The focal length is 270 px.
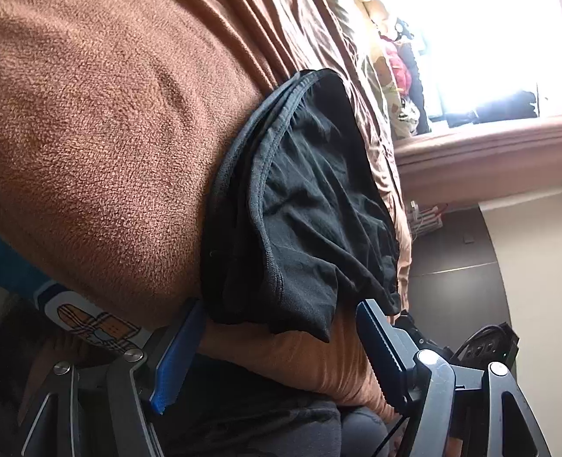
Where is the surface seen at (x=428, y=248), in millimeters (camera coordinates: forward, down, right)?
(1966, 162, 1217)

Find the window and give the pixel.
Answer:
(471, 30)

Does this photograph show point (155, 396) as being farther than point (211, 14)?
No

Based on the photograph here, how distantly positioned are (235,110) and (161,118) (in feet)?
0.211

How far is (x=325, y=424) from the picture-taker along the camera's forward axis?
193 mm

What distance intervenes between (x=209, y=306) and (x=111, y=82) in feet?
0.334

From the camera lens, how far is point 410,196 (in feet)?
6.379

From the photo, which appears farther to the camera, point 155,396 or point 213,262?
point 213,262

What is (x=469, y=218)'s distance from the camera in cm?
190.0

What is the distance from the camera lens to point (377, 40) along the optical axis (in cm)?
126.6

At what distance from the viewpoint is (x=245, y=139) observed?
14.5 centimetres

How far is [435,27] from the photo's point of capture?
1576 mm

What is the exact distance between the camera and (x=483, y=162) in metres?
1.577

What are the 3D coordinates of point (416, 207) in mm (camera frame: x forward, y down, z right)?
(1722, -151, 959)

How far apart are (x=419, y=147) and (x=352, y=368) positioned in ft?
5.819

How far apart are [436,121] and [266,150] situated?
2826mm

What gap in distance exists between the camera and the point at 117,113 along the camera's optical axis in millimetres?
79

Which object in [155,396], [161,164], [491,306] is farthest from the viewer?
[491,306]
